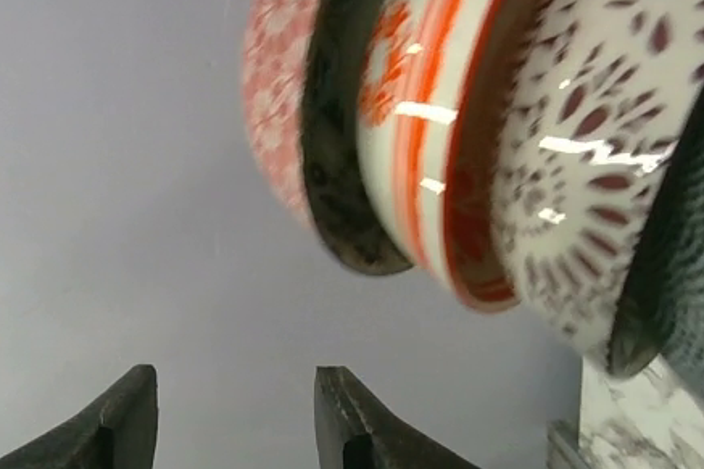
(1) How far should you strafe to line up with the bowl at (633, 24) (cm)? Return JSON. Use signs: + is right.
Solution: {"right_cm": 6.4}
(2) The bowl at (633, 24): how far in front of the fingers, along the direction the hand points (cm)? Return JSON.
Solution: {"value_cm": 1.3}
